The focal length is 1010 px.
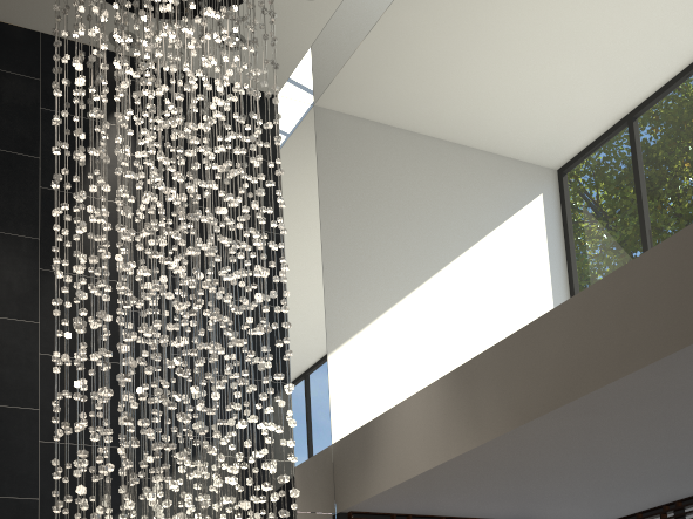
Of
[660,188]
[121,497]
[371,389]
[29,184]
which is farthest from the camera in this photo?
[660,188]

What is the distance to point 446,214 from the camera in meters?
8.34

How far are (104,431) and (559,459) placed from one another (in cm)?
259

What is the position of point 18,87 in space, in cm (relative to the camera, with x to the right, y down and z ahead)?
(-209, -104, 707)

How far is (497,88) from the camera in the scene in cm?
807

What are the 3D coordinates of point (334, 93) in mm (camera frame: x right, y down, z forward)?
(-78, -1173, 8039)

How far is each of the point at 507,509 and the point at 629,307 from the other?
282 cm

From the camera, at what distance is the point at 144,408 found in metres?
5.98

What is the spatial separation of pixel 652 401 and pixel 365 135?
13.2 ft

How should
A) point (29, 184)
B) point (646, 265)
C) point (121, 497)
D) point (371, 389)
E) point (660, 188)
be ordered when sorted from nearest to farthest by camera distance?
point (646, 265) → point (121, 497) → point (29, 184) → point (371, 389) → point (660, 188)

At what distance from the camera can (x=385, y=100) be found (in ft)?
26.7

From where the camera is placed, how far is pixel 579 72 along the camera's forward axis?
7.94 m

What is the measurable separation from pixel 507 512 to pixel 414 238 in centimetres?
227

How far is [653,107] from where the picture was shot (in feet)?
26.9

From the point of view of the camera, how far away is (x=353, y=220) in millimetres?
7886

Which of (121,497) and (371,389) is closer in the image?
(121,497)

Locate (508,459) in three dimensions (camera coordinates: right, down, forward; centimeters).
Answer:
(93, 111, 569)

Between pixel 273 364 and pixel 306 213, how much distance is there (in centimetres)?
124

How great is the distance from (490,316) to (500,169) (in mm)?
1353

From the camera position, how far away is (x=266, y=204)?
7583 millimetres

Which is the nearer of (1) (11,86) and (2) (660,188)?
(1) (11,86)

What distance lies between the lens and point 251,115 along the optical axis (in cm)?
599

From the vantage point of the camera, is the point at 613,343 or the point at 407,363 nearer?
the point at 613,343
